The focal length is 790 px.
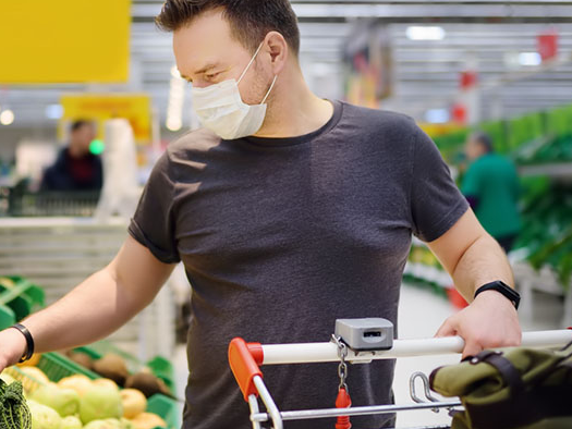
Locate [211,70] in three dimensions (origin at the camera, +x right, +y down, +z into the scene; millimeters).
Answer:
(-161, -312, 1706)

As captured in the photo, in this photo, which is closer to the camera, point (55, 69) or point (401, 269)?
point (401, 269)

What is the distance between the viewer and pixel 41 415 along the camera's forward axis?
2184 mm

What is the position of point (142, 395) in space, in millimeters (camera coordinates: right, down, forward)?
(-579, 731, 3143)

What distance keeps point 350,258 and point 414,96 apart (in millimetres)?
25505

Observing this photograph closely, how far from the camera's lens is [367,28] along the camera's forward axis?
933 centimetres

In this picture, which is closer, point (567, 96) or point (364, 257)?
point (364, 257)

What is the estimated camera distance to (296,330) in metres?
1.61

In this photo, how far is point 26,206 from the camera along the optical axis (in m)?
6.00

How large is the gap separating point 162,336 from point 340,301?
11.2 feet

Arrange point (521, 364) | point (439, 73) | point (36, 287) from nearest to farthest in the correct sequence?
1. point (521, 364)
2. point (36, 287)
3. point (439, 73)

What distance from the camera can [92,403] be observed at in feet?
8.41

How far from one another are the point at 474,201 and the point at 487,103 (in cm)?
1946

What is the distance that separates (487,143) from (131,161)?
465cm

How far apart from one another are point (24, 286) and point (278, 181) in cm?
226

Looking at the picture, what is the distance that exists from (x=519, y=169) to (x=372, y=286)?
8.01 meters

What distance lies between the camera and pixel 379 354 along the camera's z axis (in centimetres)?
119

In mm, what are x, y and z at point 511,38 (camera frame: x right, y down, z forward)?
(4598, -3601, 16633)

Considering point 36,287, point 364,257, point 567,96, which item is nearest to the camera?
point 364,257

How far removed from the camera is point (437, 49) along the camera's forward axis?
1760cm

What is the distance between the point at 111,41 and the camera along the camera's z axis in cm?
398

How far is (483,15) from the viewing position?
1431cm

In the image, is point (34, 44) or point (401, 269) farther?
point (34, 44)
